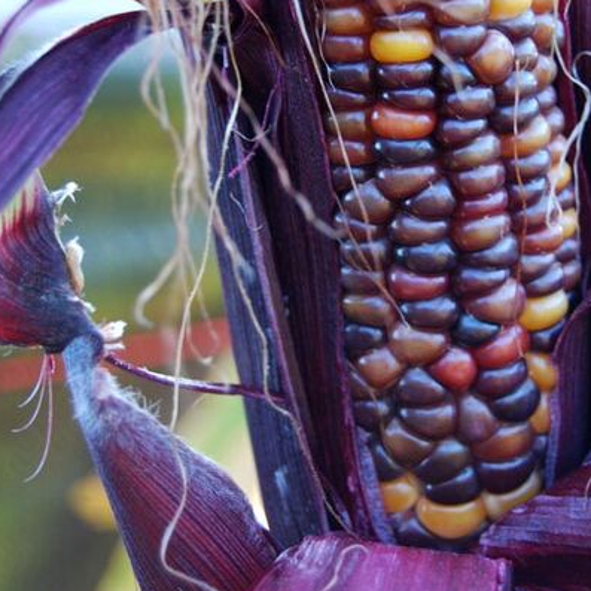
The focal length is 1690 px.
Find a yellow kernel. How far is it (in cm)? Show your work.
Pixel: (451, 518)
Opposite edges: (417, 517), (486, 518)
Size in the image = sqrt((486 - 417)^2 + (518 - 517)^2) = 69 px
Real size: about 1.0 cm
Depth = focal length * real size / size in the image = 1690 * 1.0 / 69 = 24.5 cm
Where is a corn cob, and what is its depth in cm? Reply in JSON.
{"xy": [444, 121], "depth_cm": 24.4}
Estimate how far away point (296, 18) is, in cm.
23.8
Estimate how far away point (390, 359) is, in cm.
25.1
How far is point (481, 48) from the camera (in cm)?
24.1
